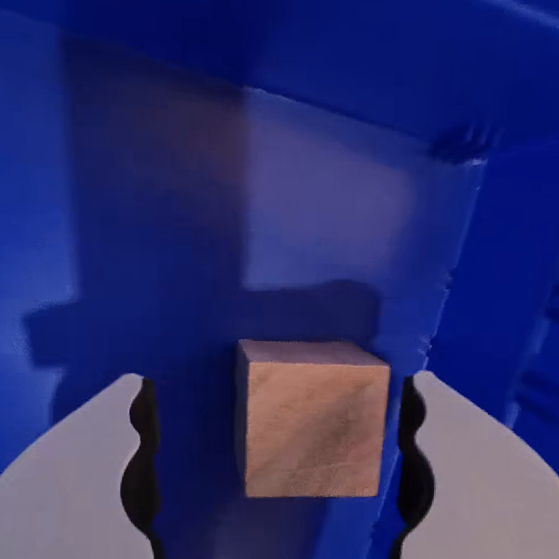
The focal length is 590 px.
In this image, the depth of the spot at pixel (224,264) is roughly 18.7 cm.
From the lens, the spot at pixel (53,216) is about 18.0 cm away.
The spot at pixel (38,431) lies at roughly 18.2 cm from the camera.
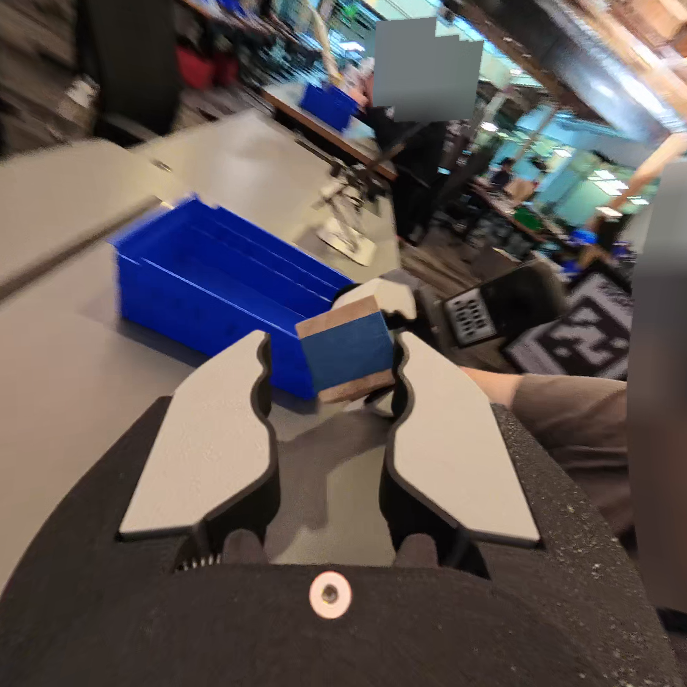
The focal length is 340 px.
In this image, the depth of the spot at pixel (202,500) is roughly 6.4 cm.
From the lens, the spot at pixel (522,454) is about 7.8 cm away.
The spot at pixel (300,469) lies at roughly 39.2 cm from the camera.
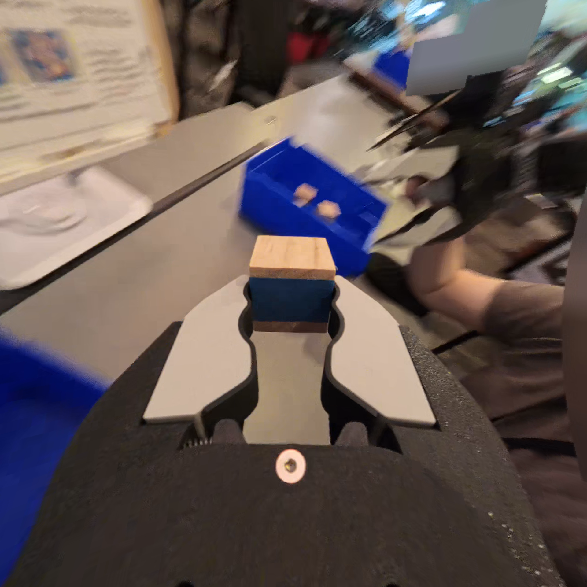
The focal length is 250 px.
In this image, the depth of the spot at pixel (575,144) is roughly 18.5 cm.
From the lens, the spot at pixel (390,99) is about 162.2 cm away.
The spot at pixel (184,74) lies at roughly 84.8 cm from the camera.
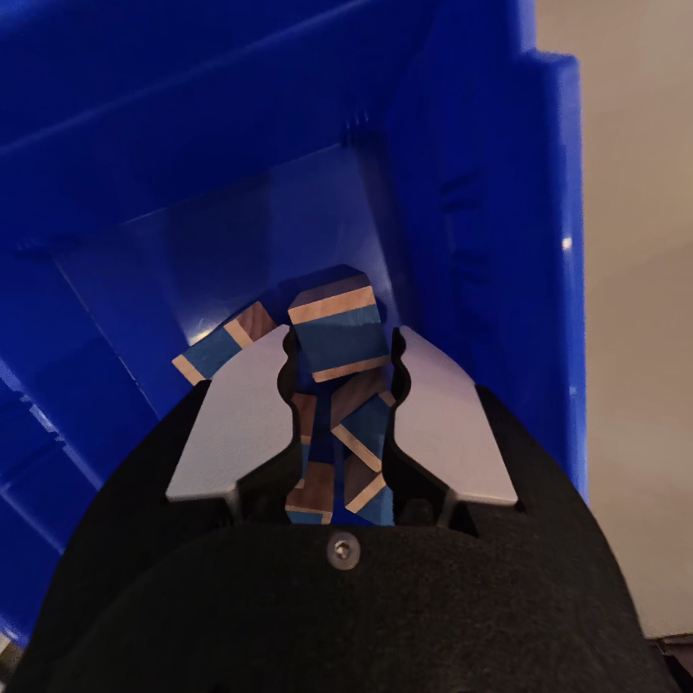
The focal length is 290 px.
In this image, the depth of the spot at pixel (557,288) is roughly 6.5 cm.
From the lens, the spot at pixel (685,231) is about 15.4 cm away.
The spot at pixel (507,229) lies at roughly 7.5 cm from the camera.
